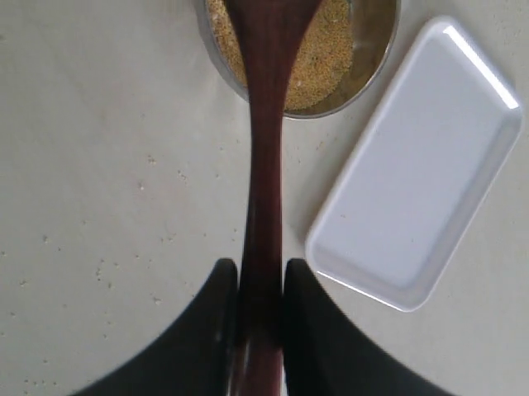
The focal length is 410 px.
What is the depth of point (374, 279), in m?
0.424
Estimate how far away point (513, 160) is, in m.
0.480
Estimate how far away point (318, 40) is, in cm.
28.0
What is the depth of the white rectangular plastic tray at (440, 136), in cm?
40.2
